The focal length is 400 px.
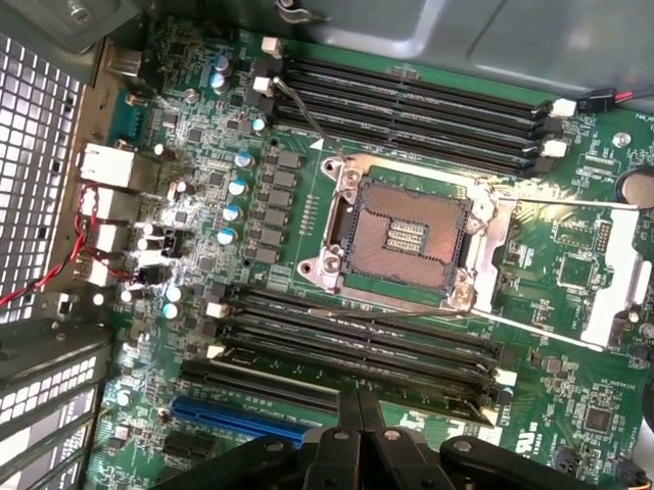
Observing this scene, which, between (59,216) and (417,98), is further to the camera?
(417,98)

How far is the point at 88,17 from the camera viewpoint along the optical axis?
0.16m

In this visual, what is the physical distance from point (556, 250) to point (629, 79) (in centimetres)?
8.7

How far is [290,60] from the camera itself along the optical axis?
0.21m

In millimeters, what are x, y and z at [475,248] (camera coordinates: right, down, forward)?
(77, -1, 207)

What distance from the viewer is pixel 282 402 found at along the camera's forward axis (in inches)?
8.41

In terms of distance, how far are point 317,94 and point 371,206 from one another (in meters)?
0.07

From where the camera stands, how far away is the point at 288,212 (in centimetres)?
21.7

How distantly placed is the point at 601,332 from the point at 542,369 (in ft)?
0.19

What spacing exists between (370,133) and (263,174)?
0.200ft

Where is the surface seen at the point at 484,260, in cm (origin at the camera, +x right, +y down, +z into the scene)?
(8.1, 0.6, 20.4)

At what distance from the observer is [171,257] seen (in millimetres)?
213

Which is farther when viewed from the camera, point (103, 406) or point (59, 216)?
point (103, 406)

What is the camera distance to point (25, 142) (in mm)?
159

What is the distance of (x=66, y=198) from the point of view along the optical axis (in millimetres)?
188

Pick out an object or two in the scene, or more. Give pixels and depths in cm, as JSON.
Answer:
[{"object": "silver processor socket", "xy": [400, 234], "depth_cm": 21.4}]

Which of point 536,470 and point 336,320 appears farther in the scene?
point 336,320

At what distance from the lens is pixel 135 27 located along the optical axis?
0.689 ft
